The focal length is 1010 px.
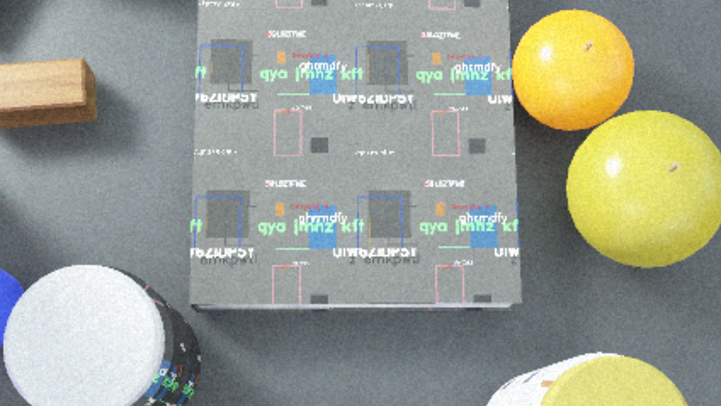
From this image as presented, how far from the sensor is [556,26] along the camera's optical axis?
0.53 metres

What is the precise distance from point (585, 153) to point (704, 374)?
5.59 inches

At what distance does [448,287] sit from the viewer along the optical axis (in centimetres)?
52.0

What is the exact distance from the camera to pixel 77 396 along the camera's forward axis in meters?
0.41

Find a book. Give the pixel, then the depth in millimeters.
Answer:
(352, 92), 543 millimeters

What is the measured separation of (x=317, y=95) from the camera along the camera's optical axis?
1.777 ft

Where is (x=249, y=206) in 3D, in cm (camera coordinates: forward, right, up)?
(52.6, -5.8, -0.2)

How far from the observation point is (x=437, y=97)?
544 millimetres

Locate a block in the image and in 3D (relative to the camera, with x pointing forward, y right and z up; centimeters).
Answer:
(34, 94), at (53.8, -17.3, 5.8)

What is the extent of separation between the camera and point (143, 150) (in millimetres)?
565

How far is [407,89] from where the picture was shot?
21.43 inches

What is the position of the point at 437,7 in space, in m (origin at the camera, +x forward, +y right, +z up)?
(0.556, 0.043, 0.108)

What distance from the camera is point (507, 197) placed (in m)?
0.53
